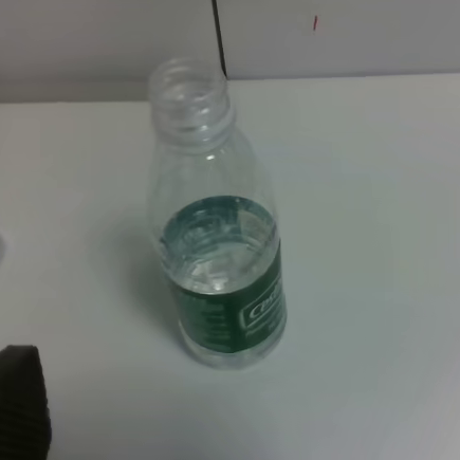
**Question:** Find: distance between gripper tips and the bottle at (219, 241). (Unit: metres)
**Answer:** 0.161 m, roughly.

